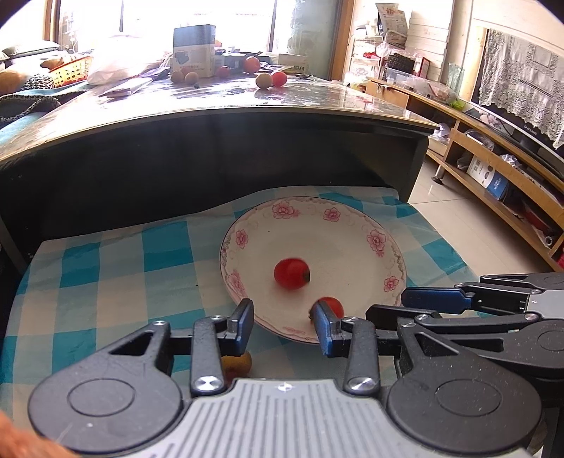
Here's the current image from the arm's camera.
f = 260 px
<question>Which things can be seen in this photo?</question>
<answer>A black gripper, a flowered plate, red and brownish round items, a checkered cloth, a table and wooden shelves are in view.</answer>
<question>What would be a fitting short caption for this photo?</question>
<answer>Robot gripper above a checkered tablecloth</answer>
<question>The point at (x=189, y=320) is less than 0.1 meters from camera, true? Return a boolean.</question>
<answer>False</answer>
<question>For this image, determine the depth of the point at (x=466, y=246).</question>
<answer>0.812 meters</answer>
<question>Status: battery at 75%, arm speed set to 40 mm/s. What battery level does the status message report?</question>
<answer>The battery level is reported as 75%.</answer>
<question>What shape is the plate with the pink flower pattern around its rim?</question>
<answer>Round</answer>
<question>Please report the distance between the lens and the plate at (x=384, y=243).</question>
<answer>0.273 meters</answer>
